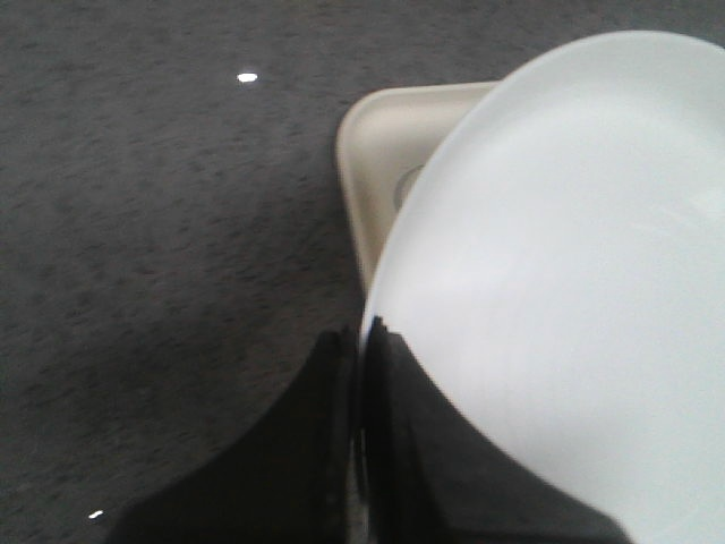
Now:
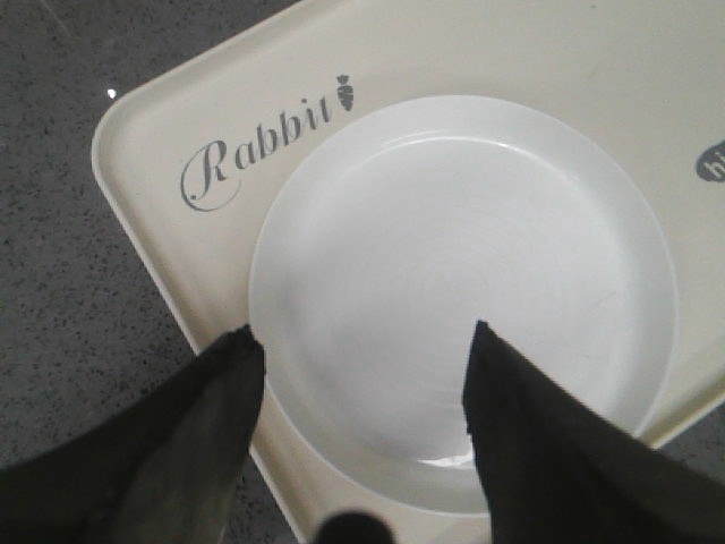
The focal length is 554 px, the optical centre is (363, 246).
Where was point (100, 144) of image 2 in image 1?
[353, 120]
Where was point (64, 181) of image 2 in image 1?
[295, 143]
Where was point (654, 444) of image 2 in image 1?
out of view
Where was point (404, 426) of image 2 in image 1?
hidden
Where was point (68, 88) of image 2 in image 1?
[320, 58]
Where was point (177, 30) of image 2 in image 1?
[430, 50]
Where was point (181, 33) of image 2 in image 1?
[434, 55]
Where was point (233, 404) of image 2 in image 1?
on the gripper
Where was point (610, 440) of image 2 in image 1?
on the gripper
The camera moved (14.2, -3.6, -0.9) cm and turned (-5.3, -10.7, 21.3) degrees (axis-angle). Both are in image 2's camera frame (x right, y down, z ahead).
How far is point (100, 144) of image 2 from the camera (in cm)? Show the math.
Same point in image 1: (353, 120)
Lens distortion: small
With the camera's turn undone = (353, 120) rotated by (5.3, 10.7, -21.3) degrees = (399, 58)
Shift in x = 399 - 100 = 299 px
Pixels from centre = 399 - 363 = 36 px
Depth = (focal length × move right - pixels from centre × move ahead) / shift = (554 × 14.2 - 36 × (-0.9)) / 299 = (7866.8 - (-32.4)) / 299 = 7899.2 / 299 = 26.4 cm
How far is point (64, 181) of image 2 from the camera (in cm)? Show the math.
Same point in image 1: (295, 143)
Lens distortion: small
With the camera's turn undone = (295, 143) rotated by (5.3, 10.7, -21.3) degrees = (354, 105)
Shift in x = 354 - 64 = 290 px
Pixels from centre = 354 - 363 = -9 px
Depth = (focal length × move right - pixels from centre × move ahead) / shift = (554 × 14.2 - (-9) × (-0.9)) / 290 = (7866.8 - 8.1) / 290 = 7858.7 / 290 = 27.1 cm
